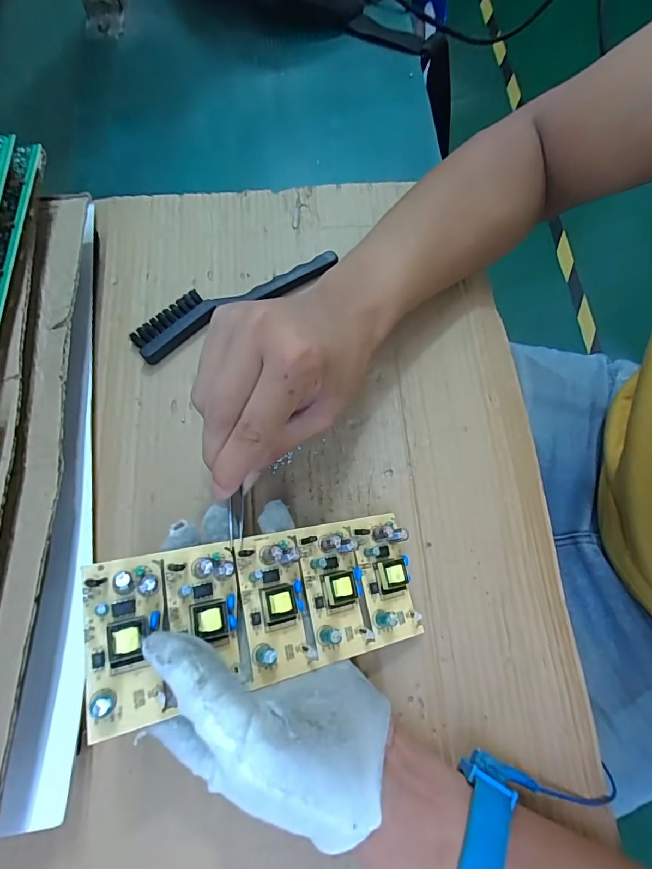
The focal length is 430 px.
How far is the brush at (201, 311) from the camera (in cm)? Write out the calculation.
Opposite edges: (139, 354), (331, 252)
Actual size parallel to the image plane: about 16.9 cm
Size in pixels = sqrt((331 - 139)^2 + (354 - 252)^2) = 217 px
Depth = focal length * actual size / size in pixels = 430 * 16.9 / 217 = 33.5 cm
